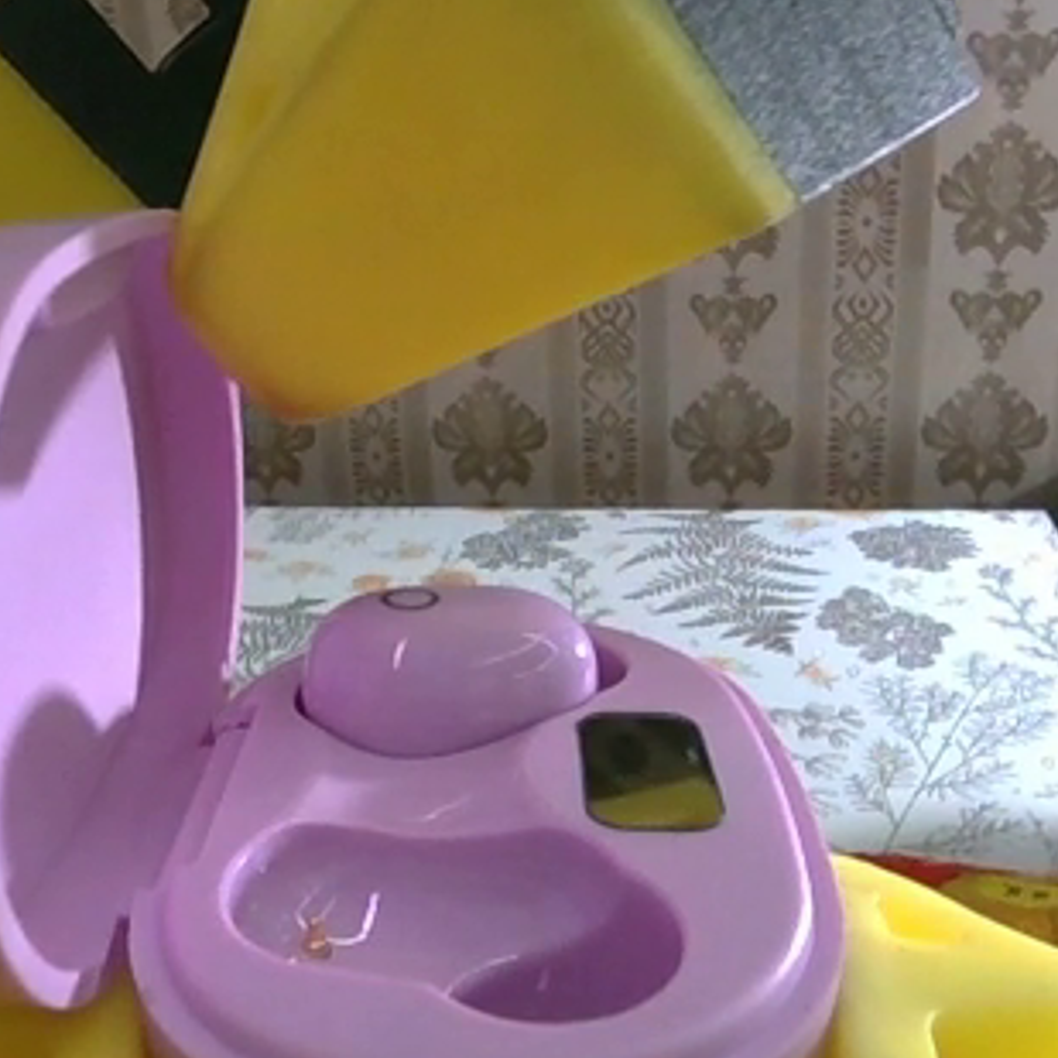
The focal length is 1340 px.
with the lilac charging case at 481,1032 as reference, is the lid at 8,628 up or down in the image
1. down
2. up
2
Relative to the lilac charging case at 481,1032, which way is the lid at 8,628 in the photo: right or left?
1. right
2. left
2
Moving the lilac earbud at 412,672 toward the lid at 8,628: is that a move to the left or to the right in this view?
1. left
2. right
1
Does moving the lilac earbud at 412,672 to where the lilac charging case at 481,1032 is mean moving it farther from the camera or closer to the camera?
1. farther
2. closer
2
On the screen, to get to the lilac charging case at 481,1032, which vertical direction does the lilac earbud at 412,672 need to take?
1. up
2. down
2
